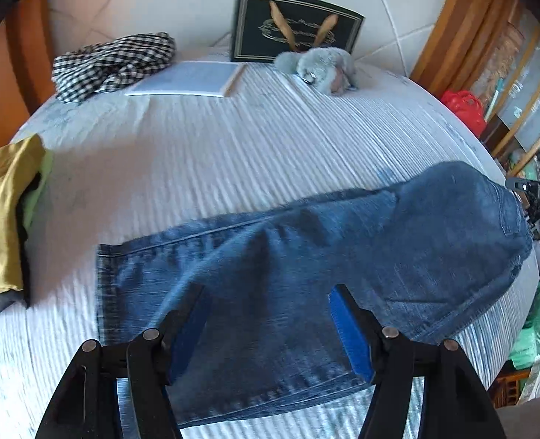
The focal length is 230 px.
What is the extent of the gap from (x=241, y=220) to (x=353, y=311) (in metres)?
0.14

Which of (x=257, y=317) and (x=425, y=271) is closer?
(x=257, y=317)

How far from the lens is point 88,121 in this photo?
261mm

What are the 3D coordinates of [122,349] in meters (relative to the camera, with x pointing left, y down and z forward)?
(0.057, 0.049, 0.063)

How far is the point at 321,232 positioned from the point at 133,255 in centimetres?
16.8

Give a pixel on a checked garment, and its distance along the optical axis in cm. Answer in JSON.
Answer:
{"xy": [112, 65], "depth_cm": 29.4}

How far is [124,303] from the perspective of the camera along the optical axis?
0.482ft

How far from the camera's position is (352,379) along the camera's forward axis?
13.8 centimetres

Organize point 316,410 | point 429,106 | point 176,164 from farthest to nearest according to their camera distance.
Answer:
1. point 429,106
2. point 176,164
3. point 316,410

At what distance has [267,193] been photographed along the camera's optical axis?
229 millimetres

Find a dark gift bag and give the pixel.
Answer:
(293, 27)

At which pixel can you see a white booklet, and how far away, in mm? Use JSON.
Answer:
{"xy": [190, 78], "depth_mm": 343}

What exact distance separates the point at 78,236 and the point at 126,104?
0.25 metres

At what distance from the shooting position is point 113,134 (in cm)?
24.8

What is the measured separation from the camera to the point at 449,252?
8.62 inches

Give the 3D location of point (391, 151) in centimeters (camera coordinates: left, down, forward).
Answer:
(-19.5, -11.1, 31.7)

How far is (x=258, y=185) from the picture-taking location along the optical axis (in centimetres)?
23.3

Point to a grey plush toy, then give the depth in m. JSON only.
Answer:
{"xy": [319, 69], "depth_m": 0.357}

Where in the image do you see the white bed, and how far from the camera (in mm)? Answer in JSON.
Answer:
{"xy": [205, 156], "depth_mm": 244}

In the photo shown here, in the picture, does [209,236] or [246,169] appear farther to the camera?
[246,169]

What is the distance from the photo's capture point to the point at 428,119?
0.46 m

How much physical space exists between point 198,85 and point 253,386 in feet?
1.37
